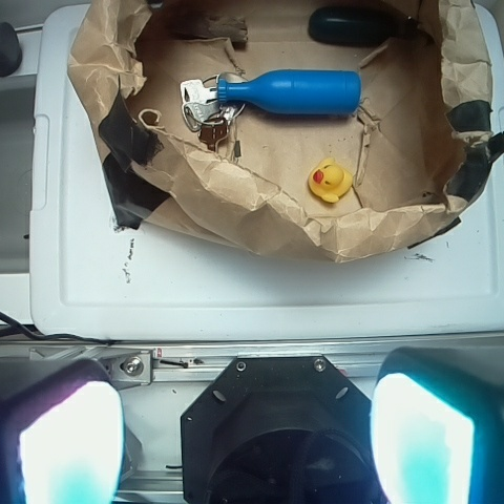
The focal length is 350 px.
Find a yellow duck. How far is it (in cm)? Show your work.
Pixel: (330, 181)
Edges: (317, 195), (342, 167)
Apparent size = √((342 − 317)² + (195 − 167)²) = 38 px
Physical size ≈ 2.7 cm
Depth = focal length × physical size ÷ apparent size = 350 × 2.7 ÷ 38 = 24.9 cm
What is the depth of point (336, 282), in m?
0.277
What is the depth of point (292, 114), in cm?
28.9
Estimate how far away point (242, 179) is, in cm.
18.2
